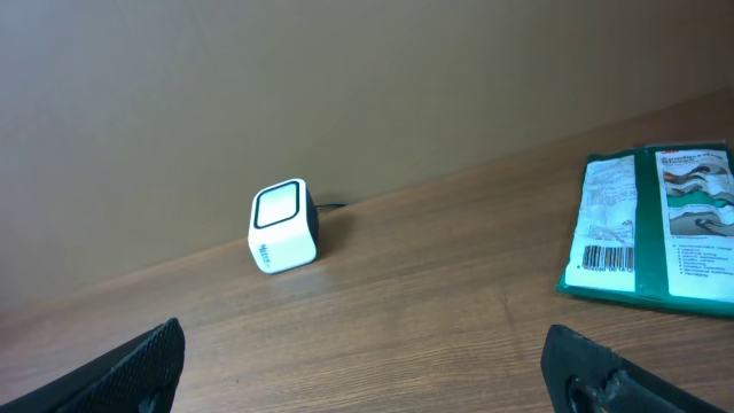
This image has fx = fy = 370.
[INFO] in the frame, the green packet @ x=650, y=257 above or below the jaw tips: above
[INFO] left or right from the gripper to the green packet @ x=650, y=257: right
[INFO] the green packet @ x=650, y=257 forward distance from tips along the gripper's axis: 0.19 meters
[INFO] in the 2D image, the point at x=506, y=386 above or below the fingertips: below
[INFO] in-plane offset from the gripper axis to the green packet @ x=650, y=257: 0.23 meters to the right and 0.09 meters down
